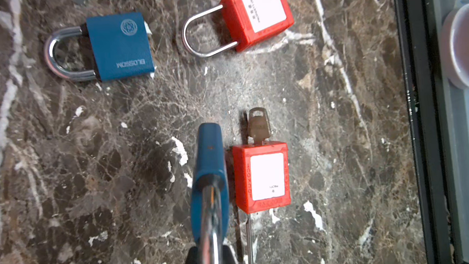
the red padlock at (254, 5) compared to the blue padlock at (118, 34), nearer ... blue padlock
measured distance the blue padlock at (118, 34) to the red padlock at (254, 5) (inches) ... 3.8
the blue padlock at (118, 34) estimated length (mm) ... 62
